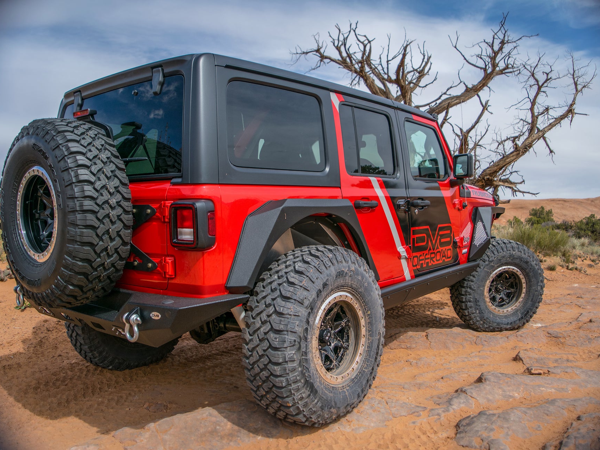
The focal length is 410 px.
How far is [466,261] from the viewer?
4.38 m

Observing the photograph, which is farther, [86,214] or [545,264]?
[545,264]

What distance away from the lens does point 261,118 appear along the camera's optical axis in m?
2.63

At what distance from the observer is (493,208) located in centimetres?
481

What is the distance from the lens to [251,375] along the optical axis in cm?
234

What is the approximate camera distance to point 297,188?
107 inches

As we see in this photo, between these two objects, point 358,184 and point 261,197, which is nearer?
point 261,197

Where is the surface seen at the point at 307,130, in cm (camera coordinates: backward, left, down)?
(-290, -5, -67)

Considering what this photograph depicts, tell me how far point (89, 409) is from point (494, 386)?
2.96 metres

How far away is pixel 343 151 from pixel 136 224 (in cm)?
156

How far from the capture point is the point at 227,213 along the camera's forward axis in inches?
88.7

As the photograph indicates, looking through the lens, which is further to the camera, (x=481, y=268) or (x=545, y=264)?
(x=545, y=264)

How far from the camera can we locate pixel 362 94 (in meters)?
3.40

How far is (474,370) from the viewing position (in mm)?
3486

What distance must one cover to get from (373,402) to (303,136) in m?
1.91

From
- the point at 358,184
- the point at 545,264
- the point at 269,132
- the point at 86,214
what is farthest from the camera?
the point at 545,264

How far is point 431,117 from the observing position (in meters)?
4.36

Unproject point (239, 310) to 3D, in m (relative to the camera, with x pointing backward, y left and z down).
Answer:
(-2.51, 0.37, 0.52)

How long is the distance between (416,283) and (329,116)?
1659 mm

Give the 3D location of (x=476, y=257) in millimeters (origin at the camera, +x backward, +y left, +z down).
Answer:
(-4400, -1895, 350)

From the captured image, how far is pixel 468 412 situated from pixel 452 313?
11.5ft

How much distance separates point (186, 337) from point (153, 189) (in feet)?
9.59

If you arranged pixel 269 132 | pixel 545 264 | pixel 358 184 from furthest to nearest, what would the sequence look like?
pixel 545 264 → pixel 358 184 → pixel 269 132
